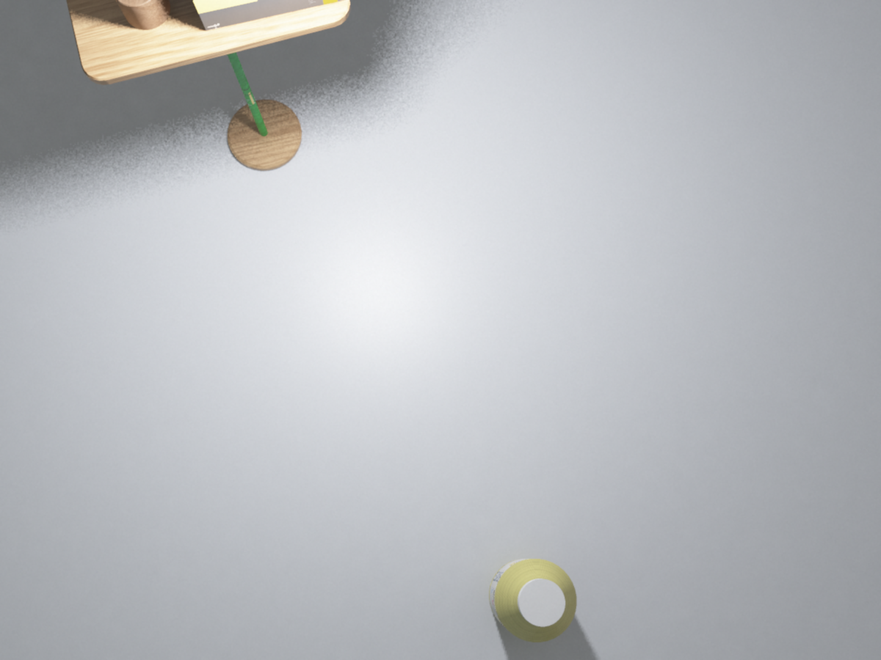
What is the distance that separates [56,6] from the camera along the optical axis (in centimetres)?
93.7

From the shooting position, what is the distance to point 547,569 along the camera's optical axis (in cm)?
72.8

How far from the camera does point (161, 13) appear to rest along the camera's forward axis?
65.9 cm

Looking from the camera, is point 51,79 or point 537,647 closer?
point 537,647

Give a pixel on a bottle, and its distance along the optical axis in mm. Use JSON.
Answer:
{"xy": [533, 599], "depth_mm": 692}

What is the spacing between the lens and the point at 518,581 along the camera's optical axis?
0.720 metres

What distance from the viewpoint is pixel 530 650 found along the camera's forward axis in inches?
32.39

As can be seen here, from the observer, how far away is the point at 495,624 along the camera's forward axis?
0.827 meters

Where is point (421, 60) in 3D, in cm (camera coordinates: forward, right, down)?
(92.7, -1.6, -23.4)

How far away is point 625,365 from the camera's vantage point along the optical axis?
870mm

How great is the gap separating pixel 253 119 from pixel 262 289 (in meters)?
0.148

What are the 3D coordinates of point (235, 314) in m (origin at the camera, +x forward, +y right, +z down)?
(0.878, -0.169, -0.012)

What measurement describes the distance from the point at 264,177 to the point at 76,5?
257mm

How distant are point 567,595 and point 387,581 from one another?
0.560 feet

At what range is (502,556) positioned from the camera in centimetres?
83.8

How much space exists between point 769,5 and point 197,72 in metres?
0.504

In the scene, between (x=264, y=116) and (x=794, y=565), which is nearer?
(x=794, y=565)

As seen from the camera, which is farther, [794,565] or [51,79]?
[51,79]
